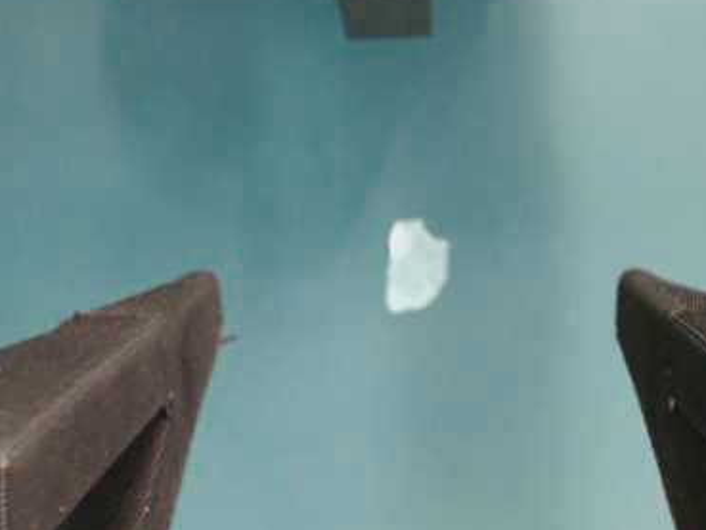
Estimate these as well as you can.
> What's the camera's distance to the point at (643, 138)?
0.241 m.
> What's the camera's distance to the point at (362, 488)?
0.237 m.
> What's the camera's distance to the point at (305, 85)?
0.245 m.
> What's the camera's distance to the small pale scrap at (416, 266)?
0.241 m.
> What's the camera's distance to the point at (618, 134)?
0.241 m.
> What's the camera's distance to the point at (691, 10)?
0.243 m.
